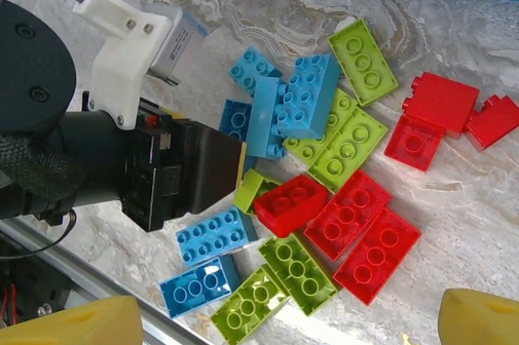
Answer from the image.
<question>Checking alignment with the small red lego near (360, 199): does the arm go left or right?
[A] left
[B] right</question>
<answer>[B]</answer>
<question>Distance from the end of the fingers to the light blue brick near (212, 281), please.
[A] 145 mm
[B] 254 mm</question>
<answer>[B]</answer>
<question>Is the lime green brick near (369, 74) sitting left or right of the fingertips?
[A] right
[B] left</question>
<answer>[A]</answer>
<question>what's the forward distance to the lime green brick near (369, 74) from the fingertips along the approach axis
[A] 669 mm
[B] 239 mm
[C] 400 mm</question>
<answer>[B]</answer>
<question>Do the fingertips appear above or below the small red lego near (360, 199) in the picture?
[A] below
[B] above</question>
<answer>[A]</answer>
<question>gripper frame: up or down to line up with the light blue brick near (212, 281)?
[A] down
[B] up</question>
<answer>[A]</answer>
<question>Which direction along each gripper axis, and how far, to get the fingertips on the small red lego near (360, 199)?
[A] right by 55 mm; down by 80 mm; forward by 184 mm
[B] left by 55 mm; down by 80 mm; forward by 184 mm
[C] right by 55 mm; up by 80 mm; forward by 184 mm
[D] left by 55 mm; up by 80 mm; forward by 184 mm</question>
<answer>[A]</answer>
